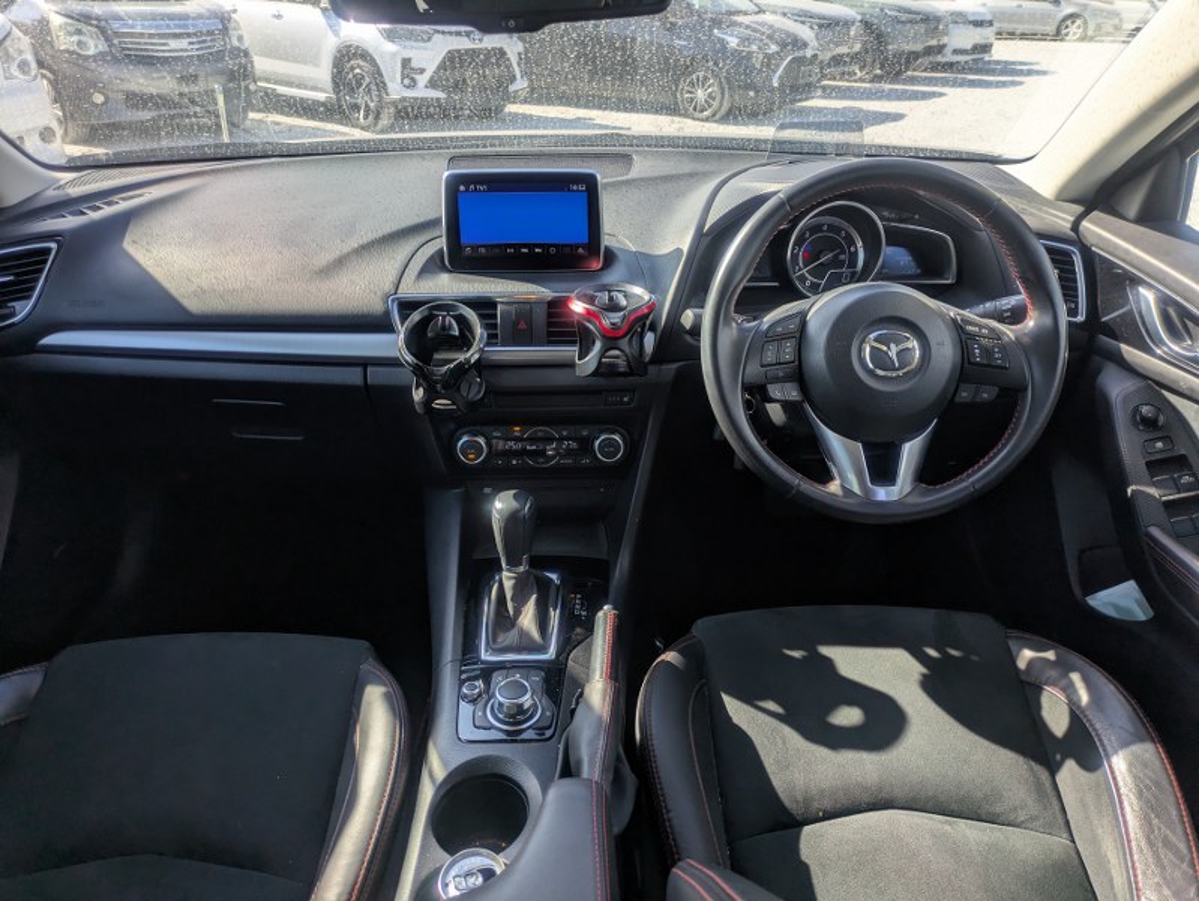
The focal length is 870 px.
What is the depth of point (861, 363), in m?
0.849
